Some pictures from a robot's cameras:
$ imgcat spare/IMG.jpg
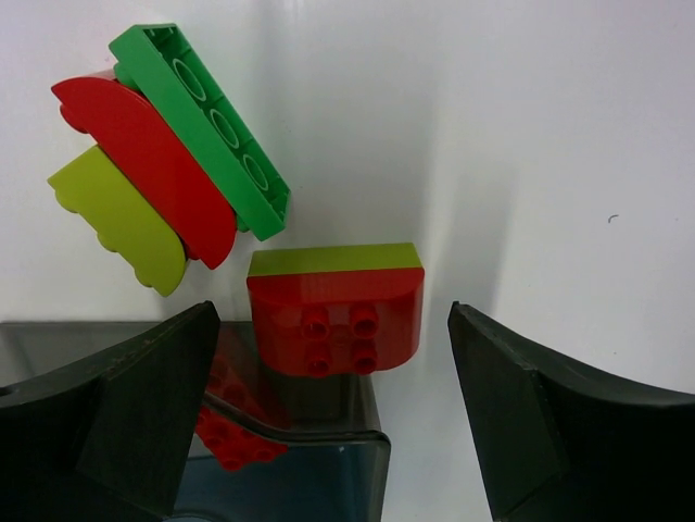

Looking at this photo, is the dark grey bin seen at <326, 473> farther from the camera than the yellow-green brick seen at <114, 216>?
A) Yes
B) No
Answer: A
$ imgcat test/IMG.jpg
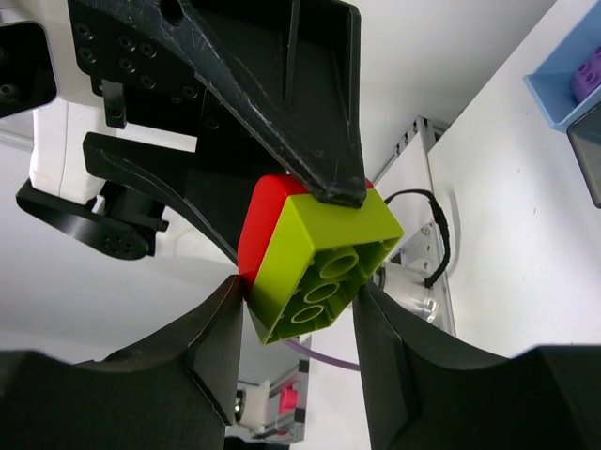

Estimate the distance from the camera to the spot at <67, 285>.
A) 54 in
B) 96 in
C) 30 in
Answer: A
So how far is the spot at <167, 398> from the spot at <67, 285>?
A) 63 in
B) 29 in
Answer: A
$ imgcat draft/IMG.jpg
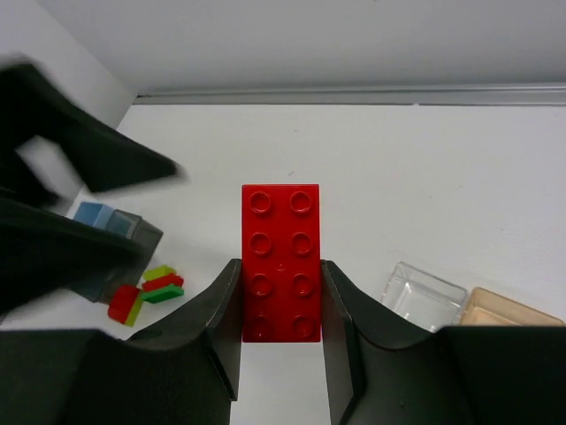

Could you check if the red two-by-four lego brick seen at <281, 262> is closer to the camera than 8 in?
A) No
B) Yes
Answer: B
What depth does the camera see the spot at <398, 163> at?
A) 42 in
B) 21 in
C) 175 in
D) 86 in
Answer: B
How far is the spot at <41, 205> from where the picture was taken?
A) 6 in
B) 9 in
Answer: B
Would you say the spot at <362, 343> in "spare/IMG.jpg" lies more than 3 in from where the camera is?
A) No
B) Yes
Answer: B
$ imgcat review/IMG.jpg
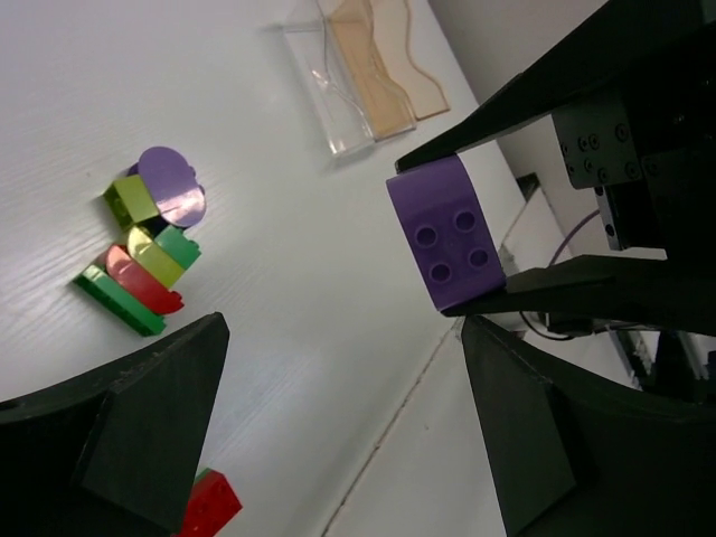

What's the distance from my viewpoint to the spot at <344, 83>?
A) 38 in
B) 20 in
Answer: B
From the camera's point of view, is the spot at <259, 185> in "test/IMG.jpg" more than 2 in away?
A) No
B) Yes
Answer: B
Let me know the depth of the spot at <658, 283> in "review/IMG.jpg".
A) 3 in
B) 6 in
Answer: B
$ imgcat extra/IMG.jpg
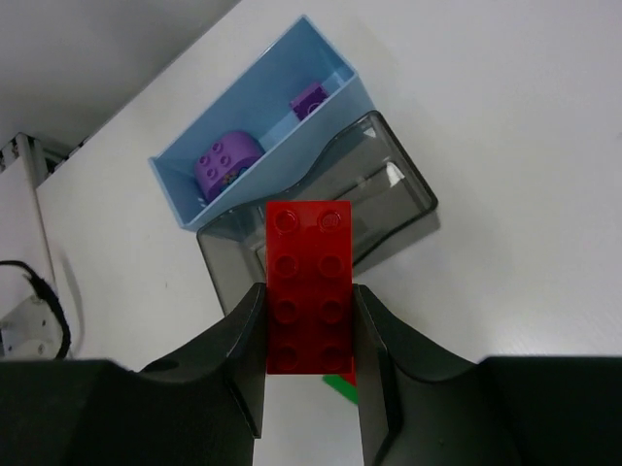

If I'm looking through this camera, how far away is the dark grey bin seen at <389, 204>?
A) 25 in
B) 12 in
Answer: B
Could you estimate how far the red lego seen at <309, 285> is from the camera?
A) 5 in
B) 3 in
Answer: A
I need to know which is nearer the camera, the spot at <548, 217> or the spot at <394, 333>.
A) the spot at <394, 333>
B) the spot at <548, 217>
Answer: A
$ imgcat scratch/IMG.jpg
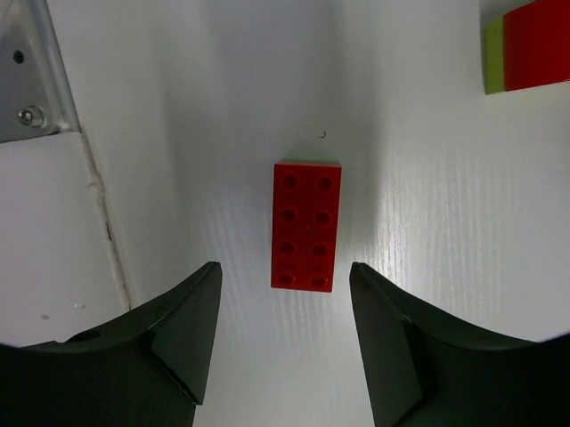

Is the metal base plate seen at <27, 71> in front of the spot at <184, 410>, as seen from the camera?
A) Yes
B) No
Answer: B
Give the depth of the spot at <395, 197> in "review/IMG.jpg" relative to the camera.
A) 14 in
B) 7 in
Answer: B
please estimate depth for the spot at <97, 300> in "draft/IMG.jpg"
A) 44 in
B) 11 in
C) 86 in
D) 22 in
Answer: D
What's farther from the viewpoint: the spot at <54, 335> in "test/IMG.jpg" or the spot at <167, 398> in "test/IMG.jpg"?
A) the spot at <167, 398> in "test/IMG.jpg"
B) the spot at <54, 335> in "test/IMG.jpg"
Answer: B
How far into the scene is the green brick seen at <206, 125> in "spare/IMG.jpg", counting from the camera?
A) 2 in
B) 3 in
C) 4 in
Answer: C
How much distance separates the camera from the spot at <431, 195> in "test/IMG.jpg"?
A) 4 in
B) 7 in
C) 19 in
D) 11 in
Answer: C
